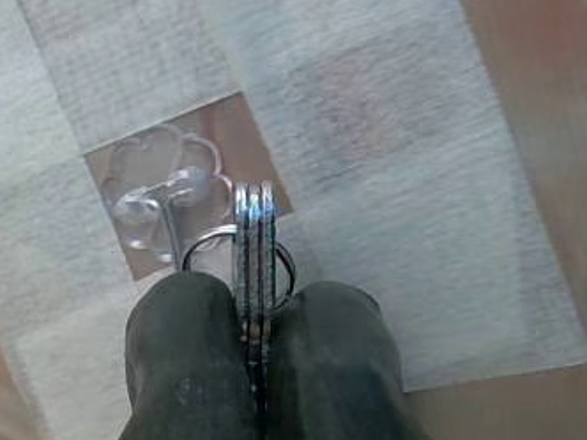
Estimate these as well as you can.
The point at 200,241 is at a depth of 12.1 cm.
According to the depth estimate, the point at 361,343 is 9.2 cm from the camera.
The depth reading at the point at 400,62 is 11.1 cm.
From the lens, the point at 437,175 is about 11.3 cm away.
